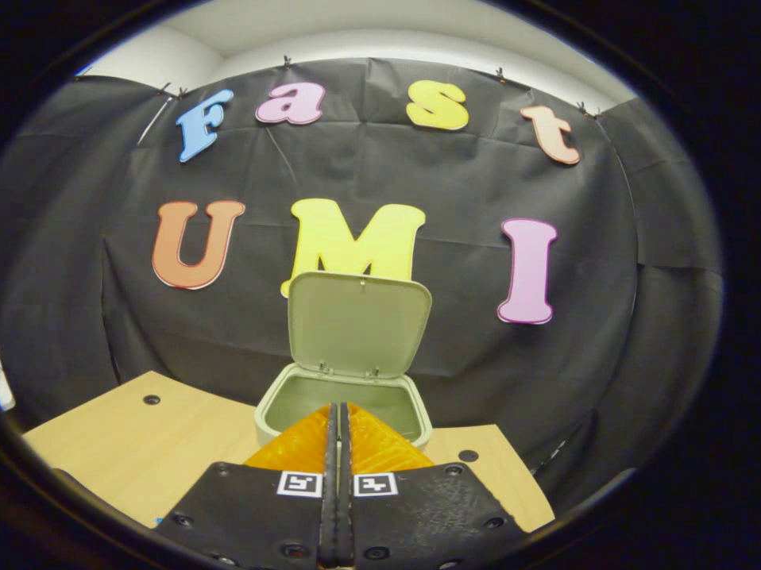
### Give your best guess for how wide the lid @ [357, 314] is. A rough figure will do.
204 millimetres.

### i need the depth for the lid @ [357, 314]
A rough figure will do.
366 millimetres.

